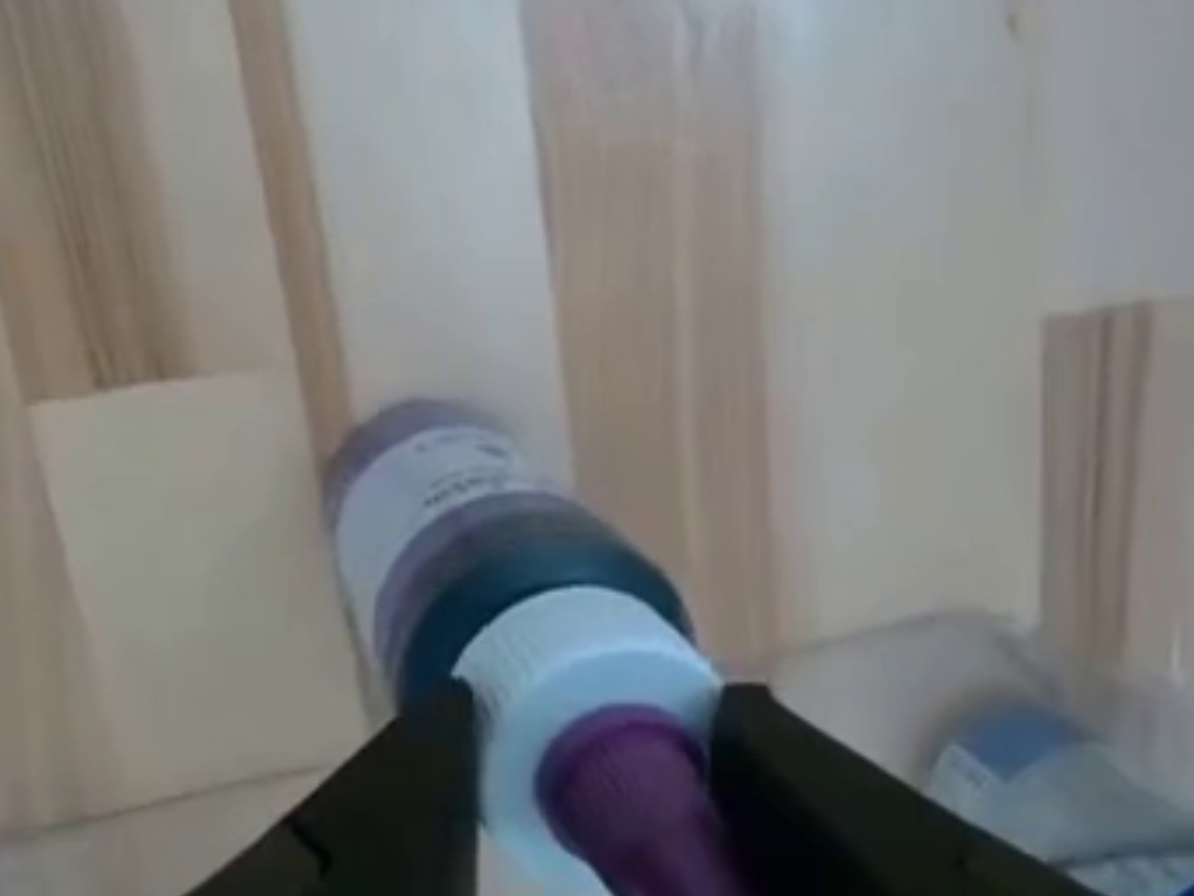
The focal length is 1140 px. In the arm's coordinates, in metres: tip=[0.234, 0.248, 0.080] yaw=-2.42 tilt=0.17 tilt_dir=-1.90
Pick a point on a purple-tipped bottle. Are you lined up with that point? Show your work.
Purple-tipped bottle: at (505, 617)
Going straight down, the gripper lands at: (598, 728)
Gap right in the image ≈ -0.008 m
Gap up in the image ≈ 0.010 m
Image right, in the arm's axes = (cos(yaw), sin(yaw)) = (cos(-2.42), sin(-2.42)) = (-0.751, -0.661)
Image up, in the arm's axes = (-sin(yaw), cos(yaw)) = (0.661, -0.751)
Move = gap right · image right + gap up · image up = -0.008 · (-0.751, -0.661) + 0.010 · (0.661, -0.751) = (0.013, -0.002) m
Goal = tip + move = (0.234, 0.248) + (0.013, -0.002) = (0.247, 0.246) m
Length of the move = √(0.013² + (-0.002)²) = 0.013 m
Lined up (within 0.02 m)? 0.013 < 0.02, so yes
